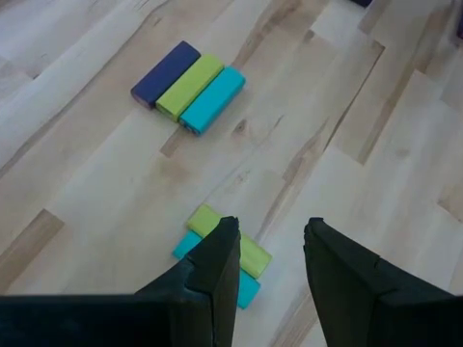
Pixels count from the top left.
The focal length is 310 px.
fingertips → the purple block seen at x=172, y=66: 9.5 inches.
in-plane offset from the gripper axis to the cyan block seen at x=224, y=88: 1.2 inches to the left, 1.3 inches up.
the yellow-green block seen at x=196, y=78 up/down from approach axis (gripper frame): 1.6 inches up.
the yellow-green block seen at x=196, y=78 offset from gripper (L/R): 2.3 inches to the left.
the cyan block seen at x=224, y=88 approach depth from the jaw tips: 8.6 inches.
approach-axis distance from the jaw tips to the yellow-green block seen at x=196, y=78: 8.6 inches.
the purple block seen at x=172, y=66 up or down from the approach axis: Up.
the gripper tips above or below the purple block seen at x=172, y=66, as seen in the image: Below.
